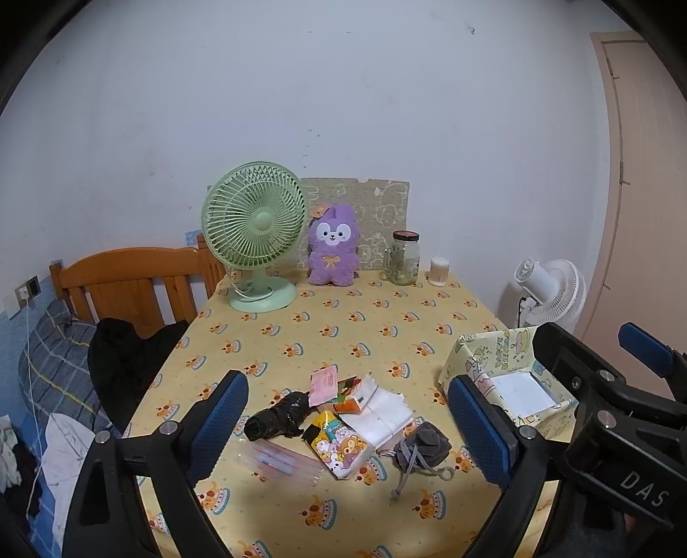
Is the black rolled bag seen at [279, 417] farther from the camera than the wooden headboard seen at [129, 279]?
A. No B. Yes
A. No
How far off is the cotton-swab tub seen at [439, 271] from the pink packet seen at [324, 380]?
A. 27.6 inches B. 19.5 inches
B. 19.5 inches
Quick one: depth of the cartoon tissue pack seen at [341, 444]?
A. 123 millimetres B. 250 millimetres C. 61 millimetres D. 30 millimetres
B. 250 millimetres
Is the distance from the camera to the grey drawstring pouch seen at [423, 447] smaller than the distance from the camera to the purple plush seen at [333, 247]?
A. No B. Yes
B. Yes
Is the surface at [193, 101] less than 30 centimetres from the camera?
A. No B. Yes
A. No
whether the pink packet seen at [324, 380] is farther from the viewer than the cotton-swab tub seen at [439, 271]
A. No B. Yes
A. No
